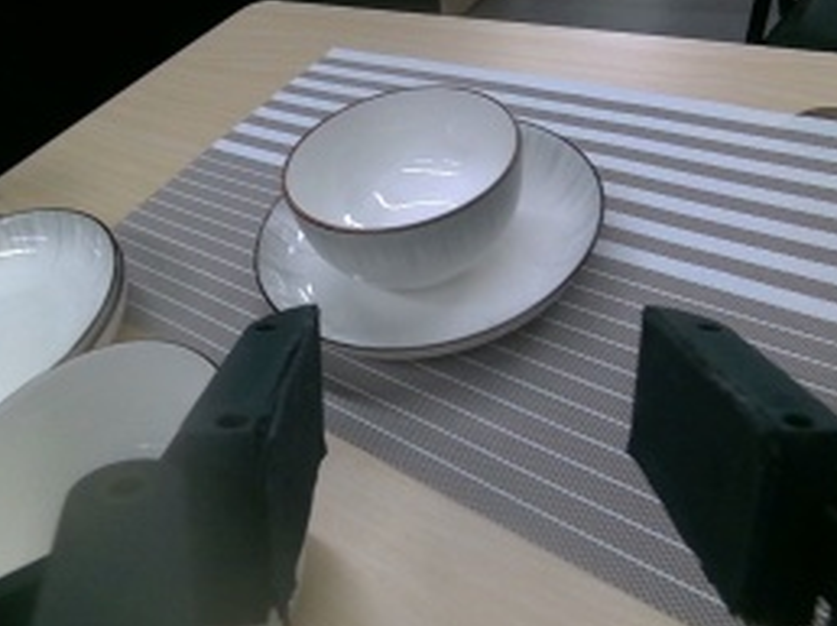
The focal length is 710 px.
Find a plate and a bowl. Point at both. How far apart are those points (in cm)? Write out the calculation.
Plate: pixel (381, 322), depth ~ 35.1 cm
Bowl: pixel (400, 170), depth ~ 36.2 cm
Difference in the image plane ~ 7.9 cm
Depth difference = 36.2 - 35.1 = 1.1 cm
Total distance = sqrt(difference in the image plane**2 + depth difference**2) = sqrt(7.9**2 + 1.1**2) = 8.0 cm
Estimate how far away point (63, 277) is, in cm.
42.5
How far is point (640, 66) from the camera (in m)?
0.481
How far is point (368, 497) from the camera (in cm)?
29.5
